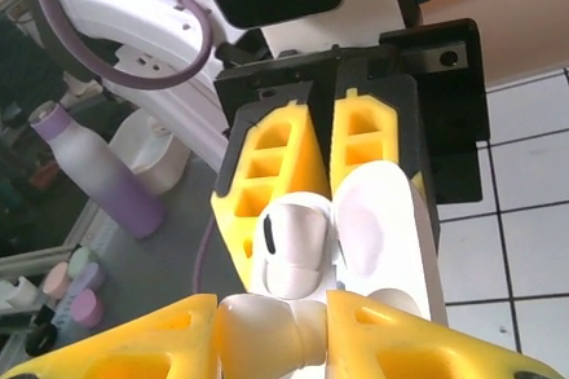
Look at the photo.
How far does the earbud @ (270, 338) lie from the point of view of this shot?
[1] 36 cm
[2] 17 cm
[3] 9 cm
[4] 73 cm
[3]
